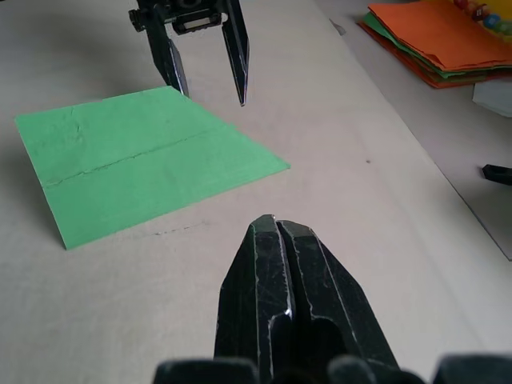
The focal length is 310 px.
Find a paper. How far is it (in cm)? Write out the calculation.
Position in the image: (120, 162)
Edge pixels: (133, 93), (176, 209)
Size in pixels = √((176 − 133)² + (209 − 93)²) = 124 px
True size ≈ 7.3 cm
Depth = focal length × true size ÷ size in pixels = 310 × 7.3 ÷ 124 = 18.2 cm
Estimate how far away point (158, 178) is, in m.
0.19
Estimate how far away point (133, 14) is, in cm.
20.8
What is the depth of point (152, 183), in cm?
19.1
